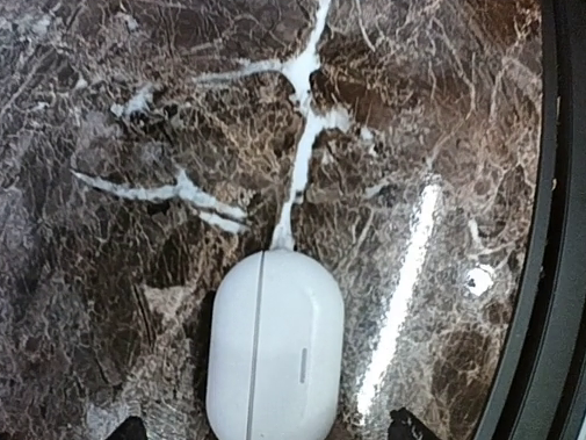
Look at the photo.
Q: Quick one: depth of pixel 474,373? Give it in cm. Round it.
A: 13 centimeters
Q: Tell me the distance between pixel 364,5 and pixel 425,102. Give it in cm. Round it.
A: 6 centimeters
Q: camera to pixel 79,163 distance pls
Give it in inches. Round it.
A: 5 inches
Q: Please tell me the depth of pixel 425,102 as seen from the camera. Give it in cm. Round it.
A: 16 centimeters
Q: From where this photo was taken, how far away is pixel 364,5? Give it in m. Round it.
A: 0.17 meters
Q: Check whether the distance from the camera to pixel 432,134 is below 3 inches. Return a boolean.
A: false
